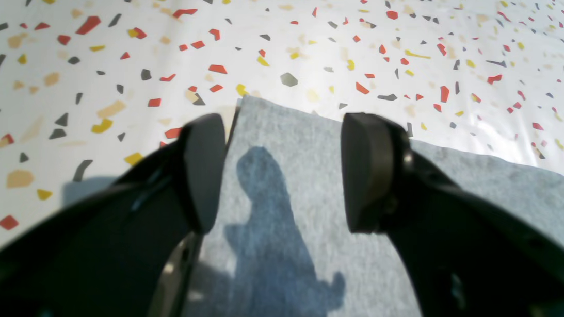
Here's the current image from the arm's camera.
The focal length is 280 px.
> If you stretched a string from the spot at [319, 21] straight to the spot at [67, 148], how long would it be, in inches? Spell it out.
Nine inches.
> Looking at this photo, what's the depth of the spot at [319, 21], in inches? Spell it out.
Ten inches.
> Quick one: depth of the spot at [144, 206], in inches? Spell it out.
Three inches.
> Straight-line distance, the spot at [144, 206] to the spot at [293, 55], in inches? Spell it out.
Eight inches.
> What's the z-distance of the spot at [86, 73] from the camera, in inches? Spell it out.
Eight inches.
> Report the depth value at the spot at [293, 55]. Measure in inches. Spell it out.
Ten inches.
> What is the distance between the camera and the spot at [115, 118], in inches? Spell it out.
Seven inches.
